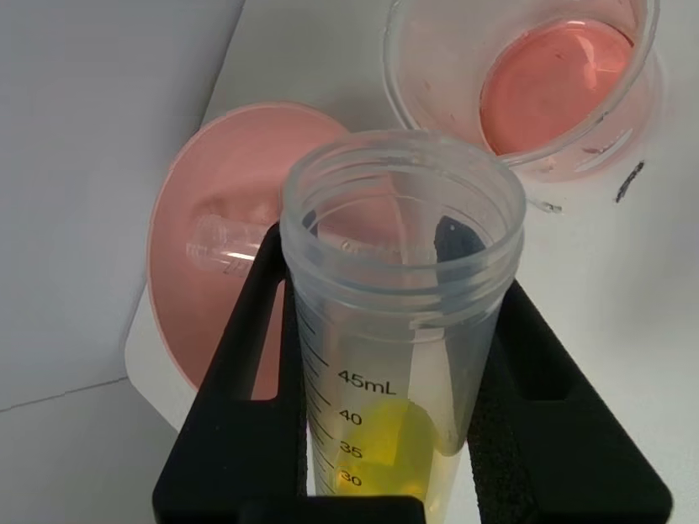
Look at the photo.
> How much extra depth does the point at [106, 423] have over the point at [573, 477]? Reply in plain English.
Roughly 36.6 cm farther from the camera.
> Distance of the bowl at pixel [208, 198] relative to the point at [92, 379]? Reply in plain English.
It's about 19.8 cm.
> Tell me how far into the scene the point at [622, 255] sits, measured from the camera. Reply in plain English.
Somewhere near 24.6 cm.
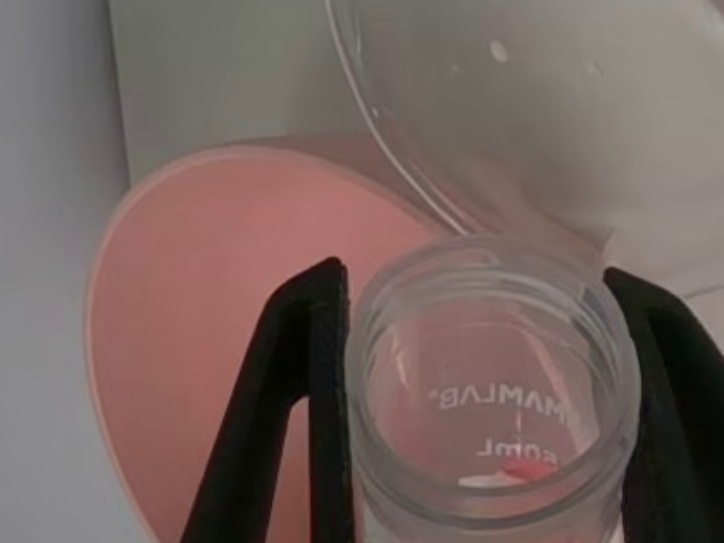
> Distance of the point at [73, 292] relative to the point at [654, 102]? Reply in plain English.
It's about 19.9 cm.
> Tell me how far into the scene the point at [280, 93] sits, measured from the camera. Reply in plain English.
Somewhere near 31.4 cm.
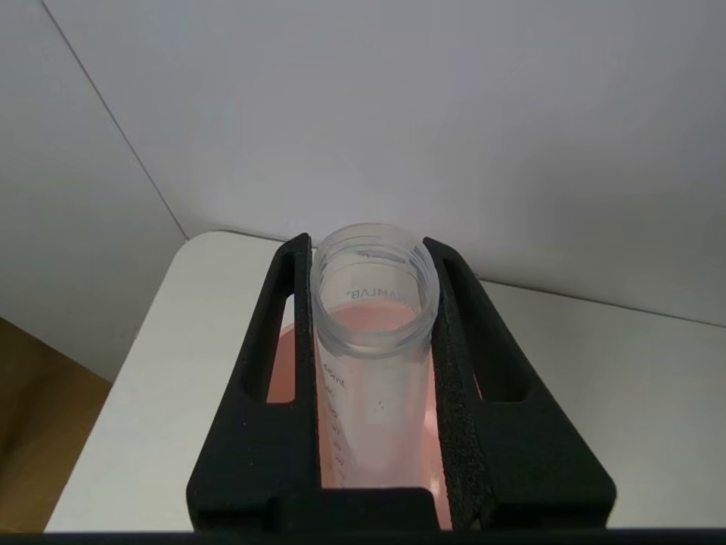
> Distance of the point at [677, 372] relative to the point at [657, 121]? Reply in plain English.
It's about 17.1 cm.
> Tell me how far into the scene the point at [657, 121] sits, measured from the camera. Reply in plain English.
Somewhere near 19.8 cm.
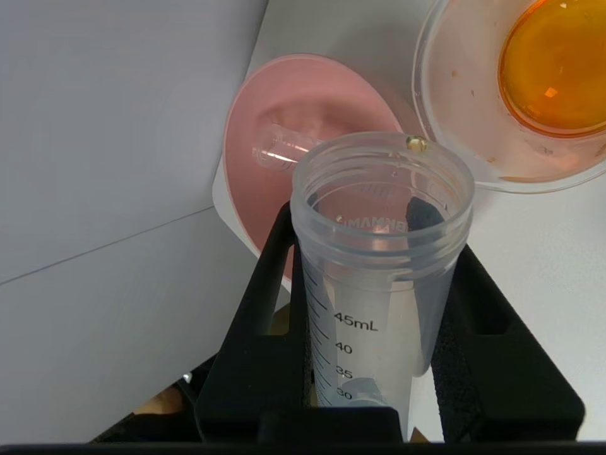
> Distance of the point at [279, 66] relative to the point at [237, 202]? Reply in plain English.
It's about 10.7 cm.
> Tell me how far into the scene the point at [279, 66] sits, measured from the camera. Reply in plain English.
Somewhere near 23.2 cm.
